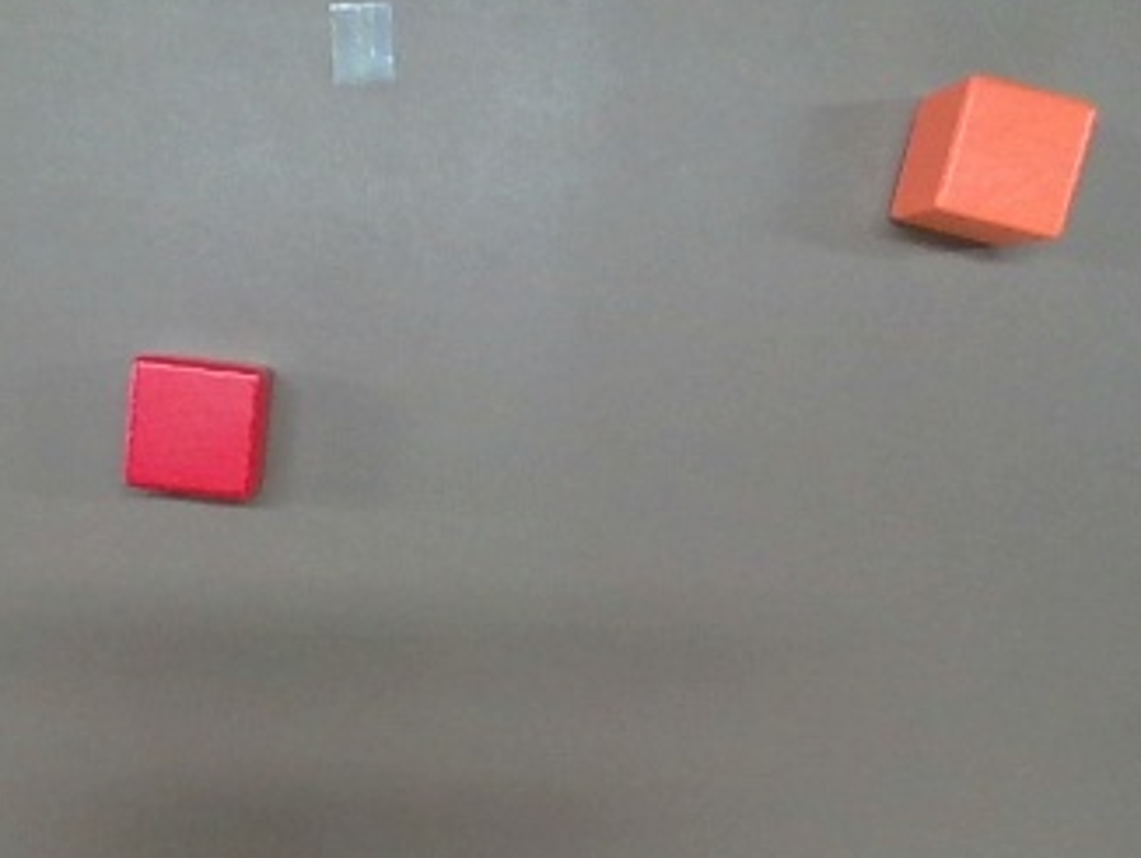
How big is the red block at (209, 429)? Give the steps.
Actual span ≈ 5.1 cm
Edge pixels: (127, 422), (263, 435)
Apparent span = √((263 − 127)² + (435 − 422)²) = 137 px
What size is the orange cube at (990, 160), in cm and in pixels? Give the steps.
Actual span ≈ 6.2 cm
Edge pixels: (912, 140), (1077, 183)
Apparent span = √((1077 − 912)² + (183 − 140)²) = 171 px
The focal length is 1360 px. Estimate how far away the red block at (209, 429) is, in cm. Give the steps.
Distance from the camera = focal length × actual span ÷ apparent span = 1360 × 5.1 ÷ 137 = 50.6 cm
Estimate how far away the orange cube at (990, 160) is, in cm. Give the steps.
Distance from the camera = focal length × actual span ÷ apparent span = 1360 × 6.2 ÷ 171 = 49.3 cm
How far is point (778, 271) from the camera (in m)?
0.55
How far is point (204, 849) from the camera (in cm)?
59.1
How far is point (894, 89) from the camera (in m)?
0.53
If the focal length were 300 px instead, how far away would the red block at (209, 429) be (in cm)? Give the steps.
Distance from the camera = focal length × actual span ÷ apparent span = 300 × 5.1 ÷ 137 = 11.2 cm
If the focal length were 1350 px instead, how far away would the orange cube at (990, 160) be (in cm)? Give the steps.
Distance from the camera = focal length × actual span ÷ apparent span = 1350 × 6.2 ÷ 171 = 48.9 cm
